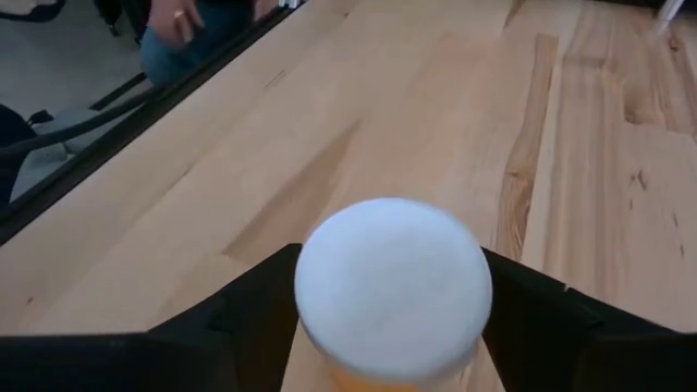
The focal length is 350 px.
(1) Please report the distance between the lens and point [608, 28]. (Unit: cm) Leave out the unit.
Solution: 28.7
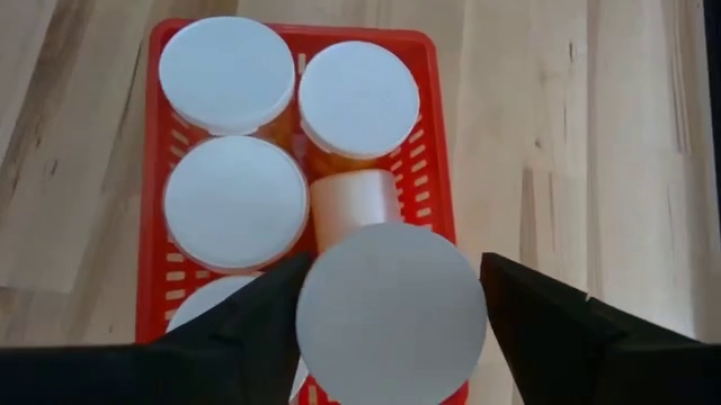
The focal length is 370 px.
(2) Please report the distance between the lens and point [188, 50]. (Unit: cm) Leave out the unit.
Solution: 12.6
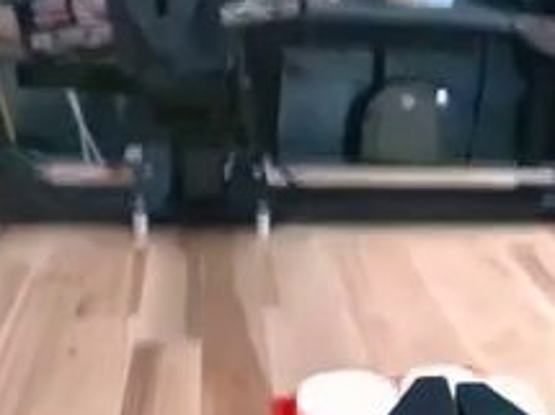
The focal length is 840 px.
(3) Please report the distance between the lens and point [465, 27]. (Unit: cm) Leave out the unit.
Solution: 127.7
